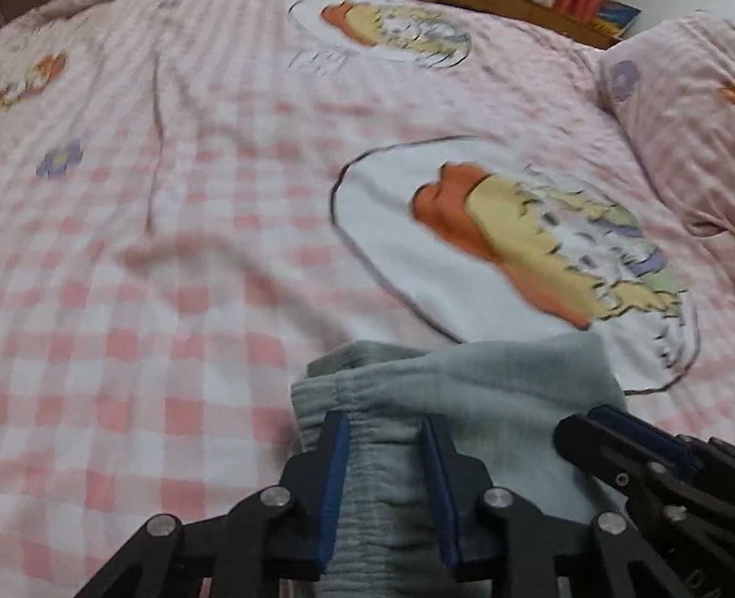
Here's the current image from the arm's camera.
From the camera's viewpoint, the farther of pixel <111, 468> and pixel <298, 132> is pixel <298, 132>.
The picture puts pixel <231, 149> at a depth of 28.5 centimetres.
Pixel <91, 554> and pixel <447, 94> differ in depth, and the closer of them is pixel <91, 554>.
